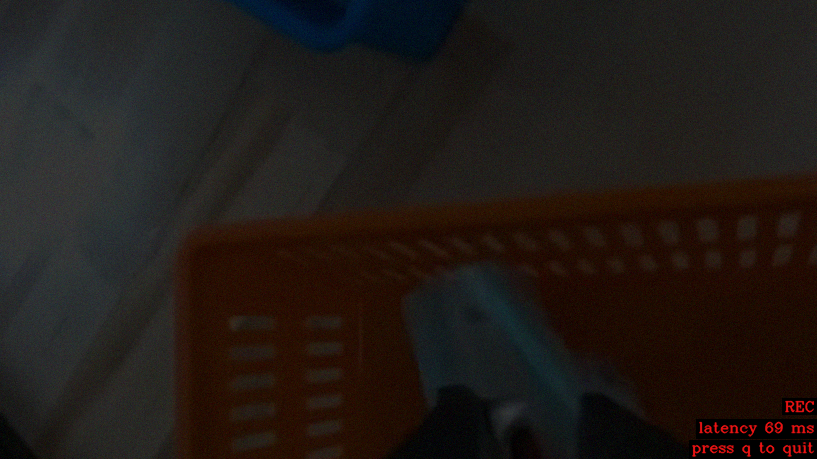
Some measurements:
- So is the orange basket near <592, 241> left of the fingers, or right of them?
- Hmm, right.
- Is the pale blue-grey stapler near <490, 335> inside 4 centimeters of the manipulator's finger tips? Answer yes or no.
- yes
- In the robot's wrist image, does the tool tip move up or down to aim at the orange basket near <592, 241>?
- Looks like up.
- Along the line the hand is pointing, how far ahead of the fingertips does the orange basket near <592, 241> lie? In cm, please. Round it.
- 5 centimeters or so.
